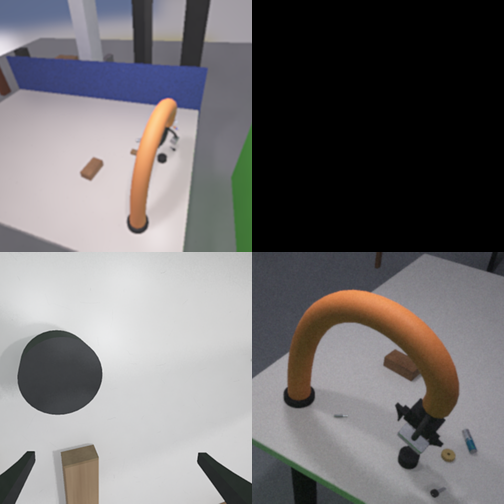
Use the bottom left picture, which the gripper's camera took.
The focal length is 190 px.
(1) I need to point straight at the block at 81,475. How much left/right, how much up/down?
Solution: 2.6 cm left; 5.8 cm down.
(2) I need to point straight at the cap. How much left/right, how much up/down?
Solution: 3.4 cm left; 3.9 cm up.
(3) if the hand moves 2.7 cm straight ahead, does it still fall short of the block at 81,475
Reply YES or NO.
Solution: YES.
